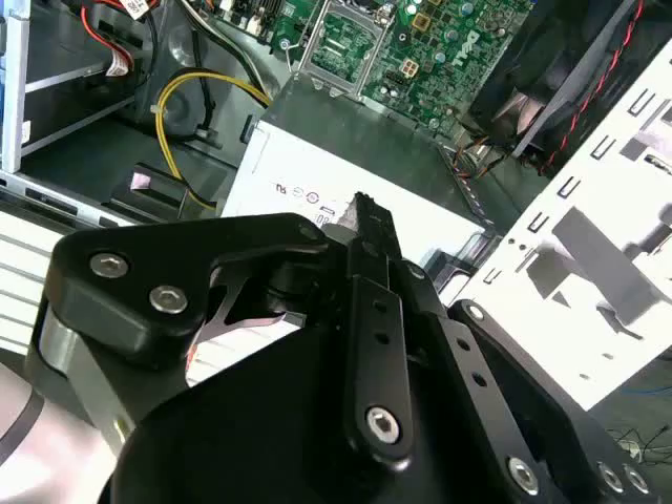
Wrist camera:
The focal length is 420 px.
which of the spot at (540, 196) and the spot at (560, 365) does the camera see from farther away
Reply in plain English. I think the spot at (560, 365).
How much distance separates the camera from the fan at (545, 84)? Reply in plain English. The fan at (545, 84) sits about 212 mm away.
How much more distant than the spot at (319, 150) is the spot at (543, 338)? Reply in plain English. Just about 273 mm.
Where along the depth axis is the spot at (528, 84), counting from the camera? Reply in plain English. 220 mm.
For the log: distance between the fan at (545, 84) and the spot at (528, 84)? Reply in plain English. Close to 10 mm.
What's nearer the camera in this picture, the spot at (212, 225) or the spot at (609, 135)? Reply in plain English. That would be the spot at (212, 225).
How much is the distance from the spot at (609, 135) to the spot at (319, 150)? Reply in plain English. Roughly 132 mm in a straight line.
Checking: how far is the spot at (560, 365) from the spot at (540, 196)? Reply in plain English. I'd say 388 mm.
